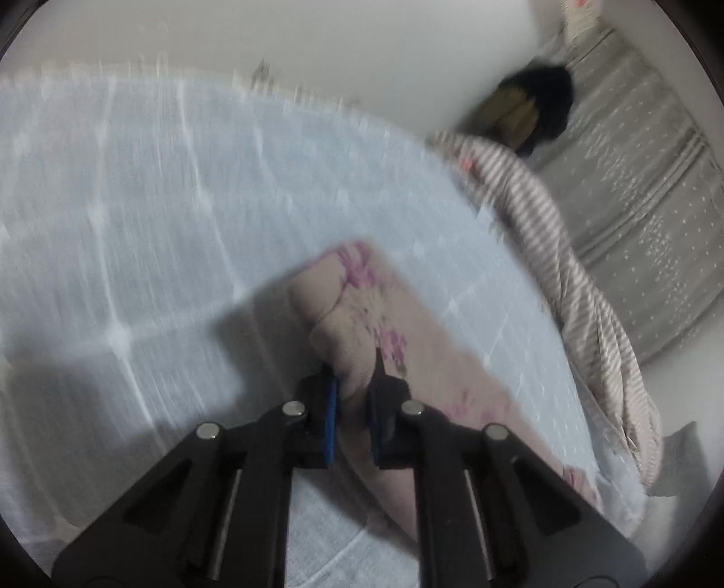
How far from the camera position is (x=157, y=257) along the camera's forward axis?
96 mm

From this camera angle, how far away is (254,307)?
0.12 m

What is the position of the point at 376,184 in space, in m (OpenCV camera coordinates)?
(0.025, -0.100, 0.264)

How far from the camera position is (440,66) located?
1.08 m

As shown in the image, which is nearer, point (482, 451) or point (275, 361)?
point (482, 451)

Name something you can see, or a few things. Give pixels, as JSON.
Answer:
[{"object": "starred curtain", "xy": [634, 180]}]

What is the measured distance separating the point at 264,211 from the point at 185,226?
49mm

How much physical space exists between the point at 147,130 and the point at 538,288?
804 millimetres

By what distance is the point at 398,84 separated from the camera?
3.639 feet

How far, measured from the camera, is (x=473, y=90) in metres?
1.37

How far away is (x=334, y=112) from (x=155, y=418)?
0.35 m

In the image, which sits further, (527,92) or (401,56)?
(527,92)

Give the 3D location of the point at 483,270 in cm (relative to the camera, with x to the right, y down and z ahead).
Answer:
(18.8, -2.2, 36.6)

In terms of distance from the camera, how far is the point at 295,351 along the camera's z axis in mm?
120

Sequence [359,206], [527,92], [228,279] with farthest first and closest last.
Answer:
[527,92] → [359,206] → [228,279]

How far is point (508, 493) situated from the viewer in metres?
0.04

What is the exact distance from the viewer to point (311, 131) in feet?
0.77

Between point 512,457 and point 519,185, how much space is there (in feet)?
2.46
